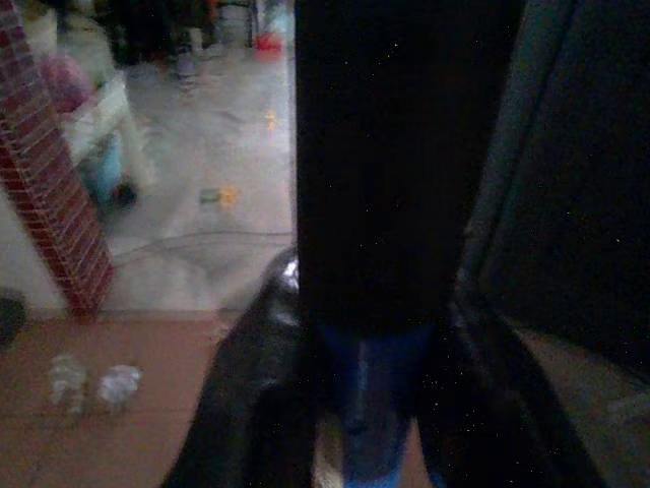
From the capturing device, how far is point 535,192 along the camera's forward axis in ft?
2.914

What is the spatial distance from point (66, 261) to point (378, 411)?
42.28 inches

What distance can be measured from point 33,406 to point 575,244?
1.237 meters

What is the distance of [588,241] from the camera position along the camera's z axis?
0.888 metres

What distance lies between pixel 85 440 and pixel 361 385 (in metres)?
1.011

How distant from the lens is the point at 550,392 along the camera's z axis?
0.189 feet

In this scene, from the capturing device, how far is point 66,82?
1060 millimetres

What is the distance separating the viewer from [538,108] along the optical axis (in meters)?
0.804

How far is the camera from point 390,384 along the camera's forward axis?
0.227 ft

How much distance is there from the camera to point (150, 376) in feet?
3.154

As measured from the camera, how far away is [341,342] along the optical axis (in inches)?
2.55

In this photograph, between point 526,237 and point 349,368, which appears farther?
point 526,237

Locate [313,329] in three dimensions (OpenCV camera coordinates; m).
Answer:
(-0.002, 0.015, 0.065)

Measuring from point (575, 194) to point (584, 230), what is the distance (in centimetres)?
8.5

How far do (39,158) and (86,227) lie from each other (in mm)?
226

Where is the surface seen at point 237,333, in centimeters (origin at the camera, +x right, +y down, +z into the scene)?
(-1.3, 1.5, 6.3)

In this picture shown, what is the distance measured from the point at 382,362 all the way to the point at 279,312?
1.8 centimetres

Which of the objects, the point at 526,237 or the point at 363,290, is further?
the point at 526,237

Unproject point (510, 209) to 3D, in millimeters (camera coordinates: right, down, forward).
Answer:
(424, -61, 933)

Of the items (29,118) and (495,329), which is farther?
(29,118)

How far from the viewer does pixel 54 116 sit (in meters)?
0.917
